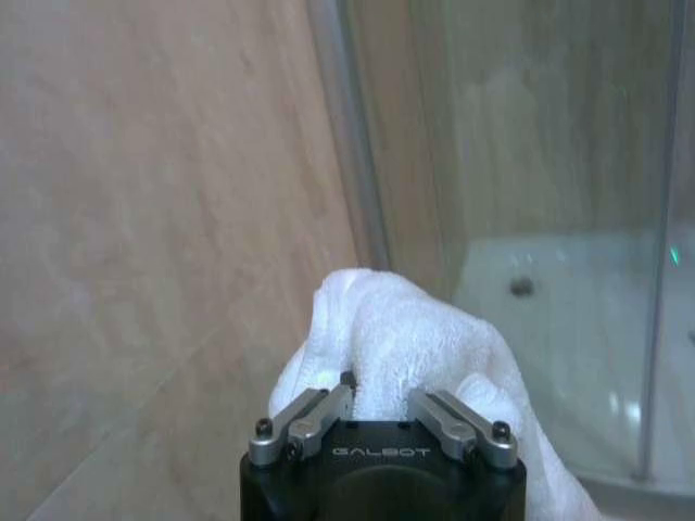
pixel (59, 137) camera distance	23.7 centimetres
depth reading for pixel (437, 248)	55.8 centimetres
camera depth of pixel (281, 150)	42.9 centimetres
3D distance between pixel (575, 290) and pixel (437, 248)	19.5 centimetres
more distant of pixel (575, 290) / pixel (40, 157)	Pixel (575, 290)
